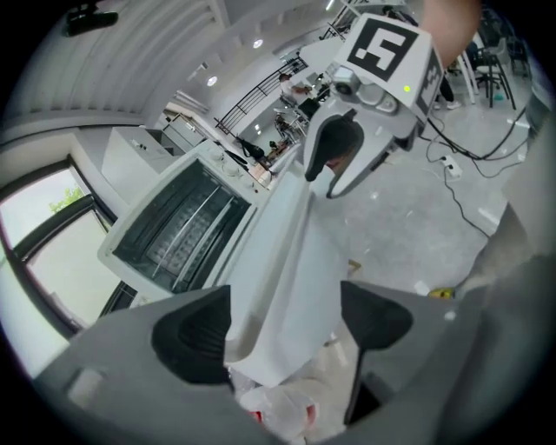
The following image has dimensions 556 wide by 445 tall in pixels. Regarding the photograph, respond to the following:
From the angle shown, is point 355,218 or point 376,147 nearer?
point 376,147

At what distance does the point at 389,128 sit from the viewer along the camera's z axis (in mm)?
87

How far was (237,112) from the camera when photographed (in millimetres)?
5038

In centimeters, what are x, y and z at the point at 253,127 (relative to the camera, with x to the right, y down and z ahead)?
(-155.5, -464.8, 560.2)

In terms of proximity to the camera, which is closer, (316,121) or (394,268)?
(316,121)

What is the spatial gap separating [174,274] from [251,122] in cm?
722.7

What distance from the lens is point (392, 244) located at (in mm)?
662

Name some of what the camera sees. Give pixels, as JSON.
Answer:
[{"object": "door", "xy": [286, 260]}]

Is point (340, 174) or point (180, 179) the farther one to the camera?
point (180, 179)

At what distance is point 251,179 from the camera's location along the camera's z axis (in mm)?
385

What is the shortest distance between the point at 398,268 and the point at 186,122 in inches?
79.17

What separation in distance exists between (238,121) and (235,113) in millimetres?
407

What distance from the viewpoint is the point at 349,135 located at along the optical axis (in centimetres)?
14.0

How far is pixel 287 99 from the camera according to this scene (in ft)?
6.95

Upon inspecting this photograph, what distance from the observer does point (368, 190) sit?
1.06m

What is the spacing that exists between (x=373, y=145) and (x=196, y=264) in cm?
56.9

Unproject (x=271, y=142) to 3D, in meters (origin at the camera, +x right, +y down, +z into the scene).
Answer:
(-0.650, -3.841, 5.870)

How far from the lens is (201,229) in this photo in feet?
1.53
